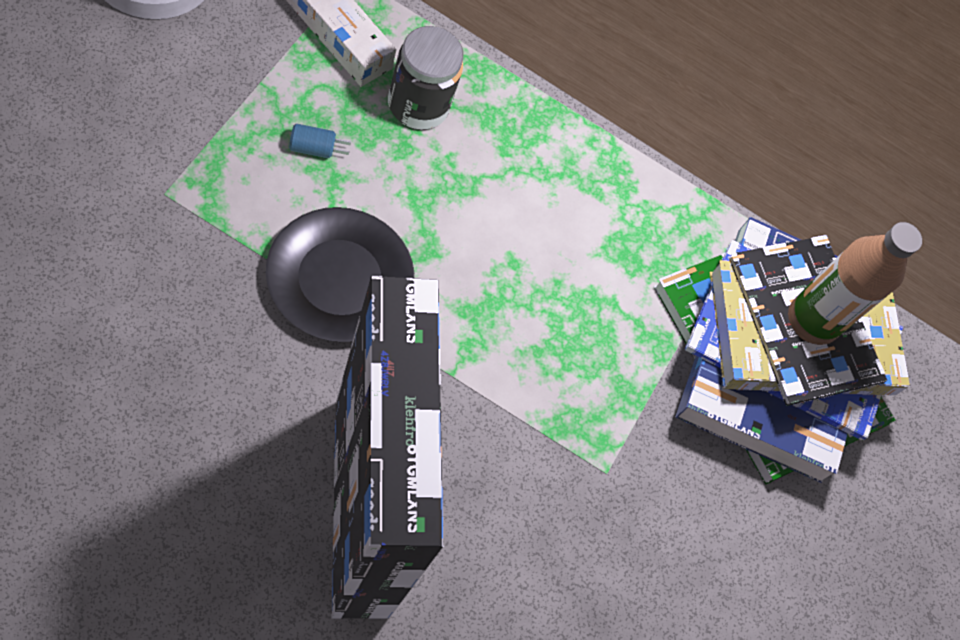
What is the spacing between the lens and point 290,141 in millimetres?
1329

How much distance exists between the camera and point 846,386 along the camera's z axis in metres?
1.25

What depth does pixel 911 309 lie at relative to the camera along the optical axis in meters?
2.49

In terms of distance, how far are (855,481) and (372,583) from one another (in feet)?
1.93

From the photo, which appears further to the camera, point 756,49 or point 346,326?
point 756,49

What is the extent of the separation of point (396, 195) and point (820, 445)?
526mm

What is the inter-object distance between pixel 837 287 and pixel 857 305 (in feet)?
0.09

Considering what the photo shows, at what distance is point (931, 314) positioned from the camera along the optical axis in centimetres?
249.4

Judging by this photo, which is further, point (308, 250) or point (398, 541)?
point (308, 250)

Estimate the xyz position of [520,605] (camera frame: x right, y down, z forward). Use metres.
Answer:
(0.040, 0.280, 1.198)

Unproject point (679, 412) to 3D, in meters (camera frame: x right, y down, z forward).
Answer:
(0.209, 0.097, 1.279)

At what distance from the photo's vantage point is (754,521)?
1.28 m

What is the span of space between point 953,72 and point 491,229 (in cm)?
182.3

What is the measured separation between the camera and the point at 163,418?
120.0cm

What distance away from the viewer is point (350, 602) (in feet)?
3.56

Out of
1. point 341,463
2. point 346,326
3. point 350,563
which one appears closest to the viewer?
point 350,563

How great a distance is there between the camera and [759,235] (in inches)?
53.52
